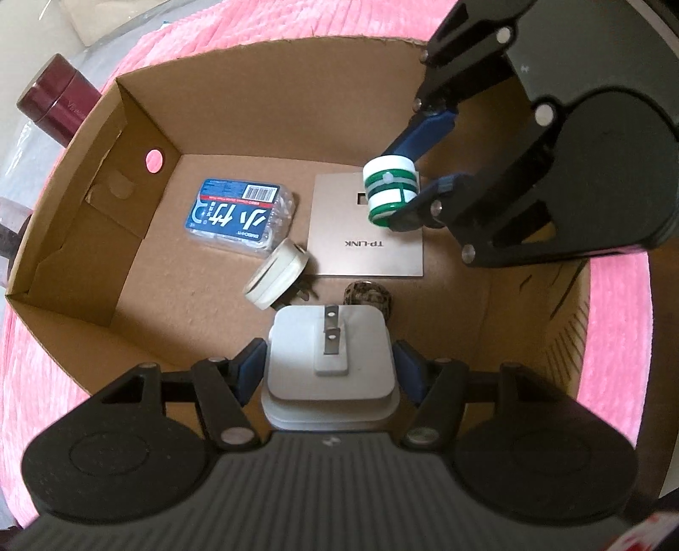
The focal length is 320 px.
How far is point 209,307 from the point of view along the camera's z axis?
0.789 ft

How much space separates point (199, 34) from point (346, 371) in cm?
59.5

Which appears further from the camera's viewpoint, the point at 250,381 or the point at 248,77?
the point at 248,77

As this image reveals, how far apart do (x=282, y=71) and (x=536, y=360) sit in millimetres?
208

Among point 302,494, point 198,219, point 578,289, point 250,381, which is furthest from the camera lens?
point 198,219

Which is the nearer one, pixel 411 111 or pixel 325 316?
pixel 325 316

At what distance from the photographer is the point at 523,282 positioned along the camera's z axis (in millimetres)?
135

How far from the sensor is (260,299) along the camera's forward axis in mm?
199

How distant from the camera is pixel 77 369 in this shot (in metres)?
0.114

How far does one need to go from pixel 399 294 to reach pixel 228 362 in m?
0.139

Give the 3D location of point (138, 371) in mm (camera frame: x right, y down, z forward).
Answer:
(-60, 32, 82)

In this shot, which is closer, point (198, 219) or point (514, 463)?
point (514, 463)

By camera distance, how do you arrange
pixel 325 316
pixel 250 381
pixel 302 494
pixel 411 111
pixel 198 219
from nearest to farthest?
pixel 302 494 < pixel 250 381 < pixel 325 316 < pixel 411 111 < pixel 198 219

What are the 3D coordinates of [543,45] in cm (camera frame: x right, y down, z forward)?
(7.0, -7.4, 6.6)

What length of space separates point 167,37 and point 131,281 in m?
0.549

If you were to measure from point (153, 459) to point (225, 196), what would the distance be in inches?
8.47

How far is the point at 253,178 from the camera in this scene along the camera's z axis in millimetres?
273

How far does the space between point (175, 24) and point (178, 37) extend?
112 mm

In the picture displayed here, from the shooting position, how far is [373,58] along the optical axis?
0.148m

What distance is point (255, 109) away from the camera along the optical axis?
8.58 inches

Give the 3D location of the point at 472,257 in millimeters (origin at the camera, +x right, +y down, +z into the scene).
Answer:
(50, -4, 104)

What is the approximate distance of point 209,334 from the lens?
0.763ft

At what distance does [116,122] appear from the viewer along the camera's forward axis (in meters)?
0.207
